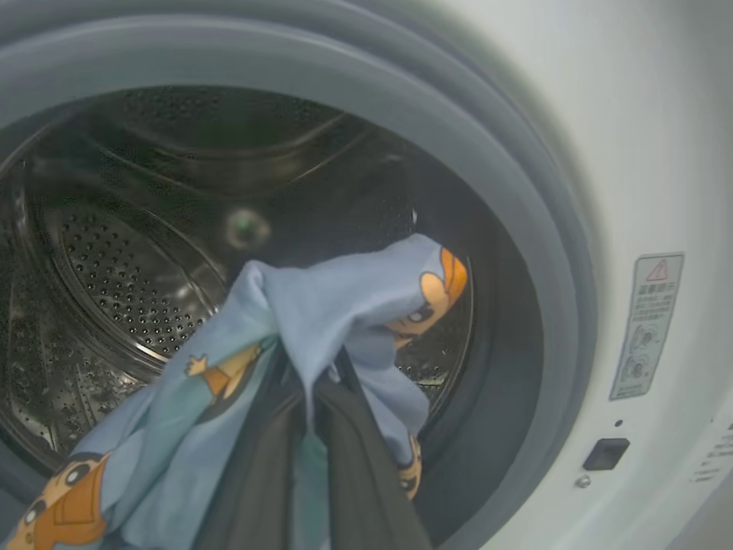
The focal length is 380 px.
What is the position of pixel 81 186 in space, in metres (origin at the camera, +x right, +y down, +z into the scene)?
(-0.307, -0.095, 0.365)

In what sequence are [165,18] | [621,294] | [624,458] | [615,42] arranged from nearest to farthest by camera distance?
[165,18], [615,42], [621,294], [624,458]

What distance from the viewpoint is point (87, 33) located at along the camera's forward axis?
7.6cm

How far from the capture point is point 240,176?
40.2cm

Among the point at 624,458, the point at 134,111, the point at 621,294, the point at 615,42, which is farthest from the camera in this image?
the point at 134,111

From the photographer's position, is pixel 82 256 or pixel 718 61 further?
pixel 82 256

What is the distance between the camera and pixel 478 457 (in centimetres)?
22.4

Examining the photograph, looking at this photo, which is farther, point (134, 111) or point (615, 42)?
point (134, 111)

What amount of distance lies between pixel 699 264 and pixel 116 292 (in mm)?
512

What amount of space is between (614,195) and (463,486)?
17.6 cm

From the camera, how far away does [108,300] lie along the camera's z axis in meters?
0.422

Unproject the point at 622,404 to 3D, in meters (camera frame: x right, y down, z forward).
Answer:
(0.132, 0.067, 0.209)

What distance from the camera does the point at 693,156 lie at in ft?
0.489

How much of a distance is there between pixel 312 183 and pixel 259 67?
0.340 meters

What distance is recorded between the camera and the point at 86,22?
0.251 feet

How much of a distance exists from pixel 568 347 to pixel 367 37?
0.150 meters

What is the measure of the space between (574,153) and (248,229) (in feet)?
1.187

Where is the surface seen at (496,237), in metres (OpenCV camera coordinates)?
(0.050, -0.014, 0.153)

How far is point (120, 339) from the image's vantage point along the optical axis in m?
0.440

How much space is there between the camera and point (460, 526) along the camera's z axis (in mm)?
220

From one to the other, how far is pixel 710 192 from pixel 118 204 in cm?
46.9

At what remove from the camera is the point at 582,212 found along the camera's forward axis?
0.148 meters

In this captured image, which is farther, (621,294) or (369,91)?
(621,294)
